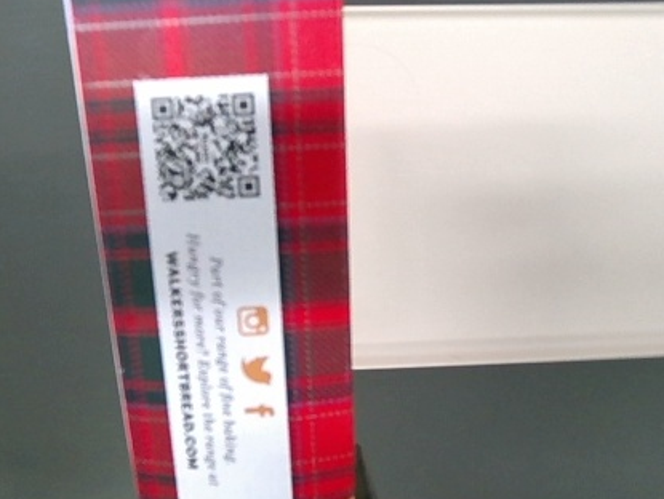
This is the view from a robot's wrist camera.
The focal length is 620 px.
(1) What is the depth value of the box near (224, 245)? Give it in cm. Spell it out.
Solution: nine centimetres
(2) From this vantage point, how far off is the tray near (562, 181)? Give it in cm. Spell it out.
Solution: forty-six centimetres
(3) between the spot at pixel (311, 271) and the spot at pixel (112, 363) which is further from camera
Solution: the spot at pixel (112, 363)
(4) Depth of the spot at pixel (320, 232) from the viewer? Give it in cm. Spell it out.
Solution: nine centimetres
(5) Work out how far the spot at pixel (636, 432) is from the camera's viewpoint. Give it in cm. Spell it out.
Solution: fifty-one centimetres
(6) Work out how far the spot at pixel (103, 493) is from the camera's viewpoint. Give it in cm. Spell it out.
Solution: fifty-one centimetres
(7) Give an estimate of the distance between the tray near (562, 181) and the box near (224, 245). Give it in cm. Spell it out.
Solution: forty-one centimetres
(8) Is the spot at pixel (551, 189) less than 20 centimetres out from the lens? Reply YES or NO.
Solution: NO
